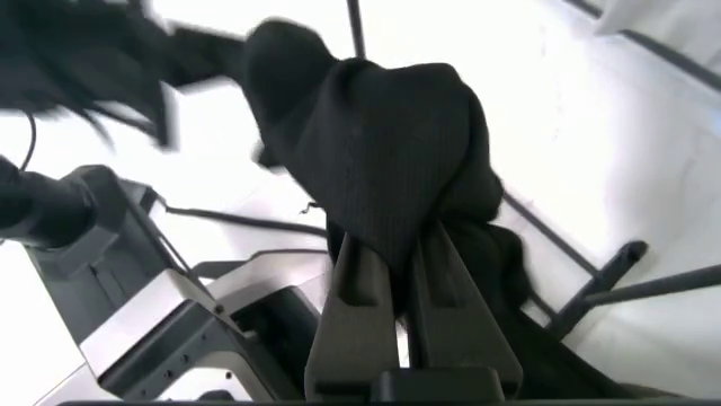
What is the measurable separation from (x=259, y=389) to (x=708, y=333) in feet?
3.101

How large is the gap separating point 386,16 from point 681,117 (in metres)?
0.864

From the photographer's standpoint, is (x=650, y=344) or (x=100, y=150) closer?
(x=650, y=344)

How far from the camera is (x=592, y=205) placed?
88.3cm

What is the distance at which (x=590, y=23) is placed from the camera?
105.6 centimetres

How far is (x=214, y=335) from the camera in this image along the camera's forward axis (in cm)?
42.7

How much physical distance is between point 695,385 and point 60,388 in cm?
141.0

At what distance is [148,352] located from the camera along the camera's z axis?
418 millimetres

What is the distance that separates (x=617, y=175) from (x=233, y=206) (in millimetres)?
993

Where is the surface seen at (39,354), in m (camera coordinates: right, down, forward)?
(-0.792, 0.377, 0.903)

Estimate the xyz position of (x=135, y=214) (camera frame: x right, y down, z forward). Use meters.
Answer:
(-0.292, 0.015, 0.480)

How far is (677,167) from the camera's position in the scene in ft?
2.911

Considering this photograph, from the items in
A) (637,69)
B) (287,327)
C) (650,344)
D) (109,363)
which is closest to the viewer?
(109,363)

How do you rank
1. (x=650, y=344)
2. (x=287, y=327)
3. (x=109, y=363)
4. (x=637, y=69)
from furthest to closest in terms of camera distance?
(x=637, y=69)
(x=650, y=344)
(x=287, y=327)
(x=109, y=363)

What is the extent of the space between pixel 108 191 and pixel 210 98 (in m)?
0.754

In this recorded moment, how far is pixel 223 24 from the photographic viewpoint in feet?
4.131

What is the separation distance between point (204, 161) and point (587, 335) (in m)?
1.077

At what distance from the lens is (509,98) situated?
1.009 metres

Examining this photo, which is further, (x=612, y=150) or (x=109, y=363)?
(x=612, y=150)

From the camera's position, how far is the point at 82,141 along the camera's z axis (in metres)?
1.159

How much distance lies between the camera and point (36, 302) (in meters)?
0.949

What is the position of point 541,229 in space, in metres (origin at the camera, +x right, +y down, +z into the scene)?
(0.444, 0.062, 0.879)

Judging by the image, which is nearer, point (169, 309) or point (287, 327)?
point (169, 309)
